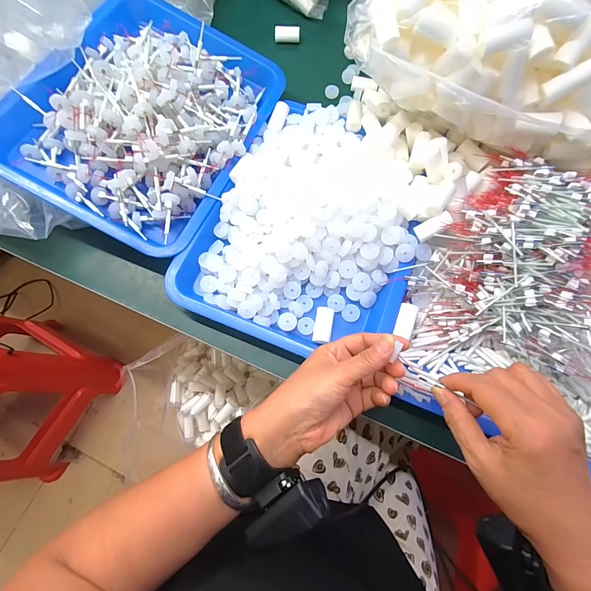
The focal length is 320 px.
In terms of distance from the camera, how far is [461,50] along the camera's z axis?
0.300 meters

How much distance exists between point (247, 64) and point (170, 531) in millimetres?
557

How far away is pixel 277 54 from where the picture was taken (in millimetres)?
540

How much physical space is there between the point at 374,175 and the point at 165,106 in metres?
0.263

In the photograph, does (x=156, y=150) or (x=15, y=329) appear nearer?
(x=156, y=150)

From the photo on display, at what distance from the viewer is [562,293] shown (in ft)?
1.046

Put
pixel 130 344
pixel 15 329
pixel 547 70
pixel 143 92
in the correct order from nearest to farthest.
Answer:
pixel 547 70, pixel 143 92, pixel 15 329, pixel 130 344

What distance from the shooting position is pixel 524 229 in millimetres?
330

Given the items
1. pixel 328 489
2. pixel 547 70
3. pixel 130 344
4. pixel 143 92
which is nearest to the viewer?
pixel 547 70

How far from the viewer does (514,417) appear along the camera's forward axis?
8.61 inches

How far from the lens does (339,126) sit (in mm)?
425

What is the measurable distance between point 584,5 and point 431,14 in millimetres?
124

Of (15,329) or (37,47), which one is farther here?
(15,329)

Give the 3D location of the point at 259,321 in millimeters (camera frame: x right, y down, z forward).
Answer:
(-40, 30, 360)

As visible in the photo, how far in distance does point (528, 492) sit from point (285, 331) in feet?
0.806

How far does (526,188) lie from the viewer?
337 millimetres

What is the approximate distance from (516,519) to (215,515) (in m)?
0.220

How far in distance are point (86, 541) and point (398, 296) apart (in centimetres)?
35.2

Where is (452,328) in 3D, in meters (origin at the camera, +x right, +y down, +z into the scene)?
(0.176, 0.038, 0.358)

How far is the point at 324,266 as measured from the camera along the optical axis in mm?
368

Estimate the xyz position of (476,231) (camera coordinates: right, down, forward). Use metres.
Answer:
(0.191, -0.067, 0.336)

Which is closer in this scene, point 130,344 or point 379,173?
point 379,173

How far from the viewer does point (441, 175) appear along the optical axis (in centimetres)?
36.0
